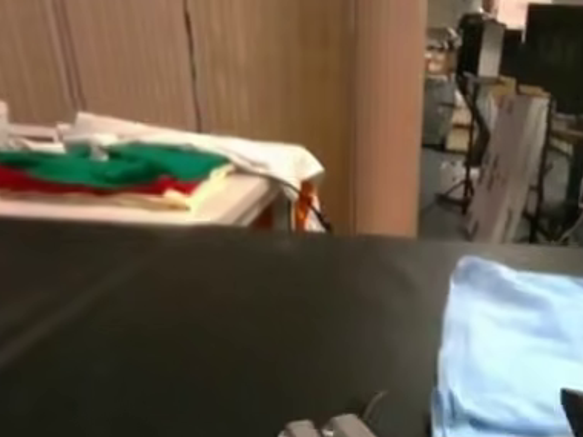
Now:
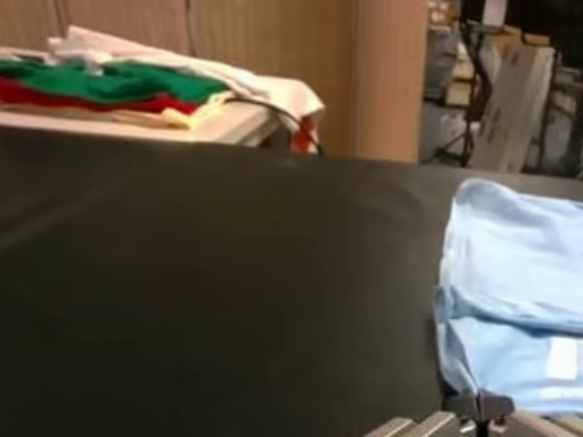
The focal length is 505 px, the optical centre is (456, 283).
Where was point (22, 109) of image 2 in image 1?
[29, 197]
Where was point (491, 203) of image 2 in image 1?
[489, 283]
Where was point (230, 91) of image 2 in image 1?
[231, 164]
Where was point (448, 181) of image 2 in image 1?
[446, 258]
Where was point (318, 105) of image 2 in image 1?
[318, 168]
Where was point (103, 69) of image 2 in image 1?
[108, 154]
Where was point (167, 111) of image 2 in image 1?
[169, 192]
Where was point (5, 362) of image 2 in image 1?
out of view
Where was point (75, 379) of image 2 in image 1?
out of view
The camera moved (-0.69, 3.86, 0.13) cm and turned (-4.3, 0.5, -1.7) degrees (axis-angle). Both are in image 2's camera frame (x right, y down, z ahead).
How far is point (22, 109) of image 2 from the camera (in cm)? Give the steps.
Same point in image 1: (29, 197)
Lens distortion: too large to triangulate
Depth ≈ 56.2 cm
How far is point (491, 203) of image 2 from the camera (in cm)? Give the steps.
Same point in image 1: (489, 283)
Lens distortion: small
Without the rotation = (489, 283) rotated by (4.3, -0.5, 1.7) degrees = (485, 246)
Disparity in y = 246 − 203 = 43 px
Pixels from centre = 246 − 283 = -37 px
Depth = (focal length × move down − pixels from centre × move ahead) ÷ disparity = (505 × 3.86 − (-37) × 0.13) ÷ 43 = (1949.3 − (-4.81)) ÷ 43 = 1954.11 ÷ 43 = 45.4 cm
